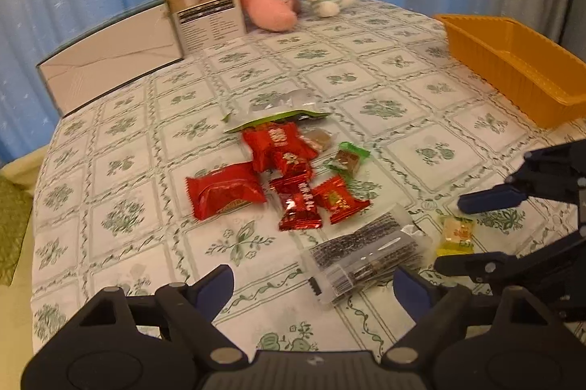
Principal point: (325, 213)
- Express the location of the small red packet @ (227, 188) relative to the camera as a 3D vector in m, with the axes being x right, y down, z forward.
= (-0.069, -0.007, 0.231)
